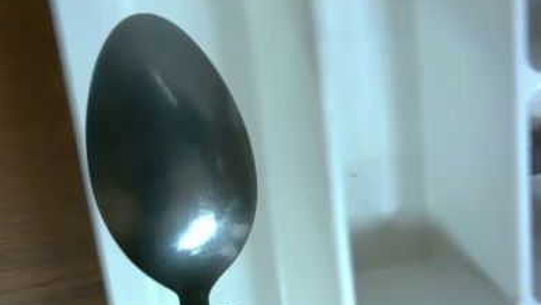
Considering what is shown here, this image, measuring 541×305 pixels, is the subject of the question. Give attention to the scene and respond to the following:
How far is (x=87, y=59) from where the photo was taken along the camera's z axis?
0.15 m

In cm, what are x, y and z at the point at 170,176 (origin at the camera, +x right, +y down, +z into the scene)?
(-1.8, 0.4, 8.1)

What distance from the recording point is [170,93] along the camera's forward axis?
8.1 cm

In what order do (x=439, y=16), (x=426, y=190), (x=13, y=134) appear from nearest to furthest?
(x=13, y=134), (x=439, y=16), (x=426, y=190)

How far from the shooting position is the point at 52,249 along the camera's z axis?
0.20 m

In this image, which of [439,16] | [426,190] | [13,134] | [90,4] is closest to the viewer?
[90,4]

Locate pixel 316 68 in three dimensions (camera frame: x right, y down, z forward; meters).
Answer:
(0.017, -0.033, 0.187)

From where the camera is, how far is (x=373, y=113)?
23.4 centimetres

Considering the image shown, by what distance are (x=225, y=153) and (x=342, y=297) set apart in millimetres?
124

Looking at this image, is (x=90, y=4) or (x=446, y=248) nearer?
(x=90, y=4)

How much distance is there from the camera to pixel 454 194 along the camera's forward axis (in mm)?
225

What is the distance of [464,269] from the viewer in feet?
0.74

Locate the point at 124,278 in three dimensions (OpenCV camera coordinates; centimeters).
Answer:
(-5.5, 4.8, 16.4)

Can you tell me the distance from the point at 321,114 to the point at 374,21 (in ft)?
0.22

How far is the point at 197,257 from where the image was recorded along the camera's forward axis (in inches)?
3.29

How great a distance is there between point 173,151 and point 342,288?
128 millimetres

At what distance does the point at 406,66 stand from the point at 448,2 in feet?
0.11

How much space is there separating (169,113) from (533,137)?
23.2 cm

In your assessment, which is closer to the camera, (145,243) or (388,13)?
(145,243)

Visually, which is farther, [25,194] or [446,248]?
[446,248]

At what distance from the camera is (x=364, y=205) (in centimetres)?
23.7

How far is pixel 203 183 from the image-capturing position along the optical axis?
0.08 m

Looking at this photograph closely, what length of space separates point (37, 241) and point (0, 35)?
0.307 ft
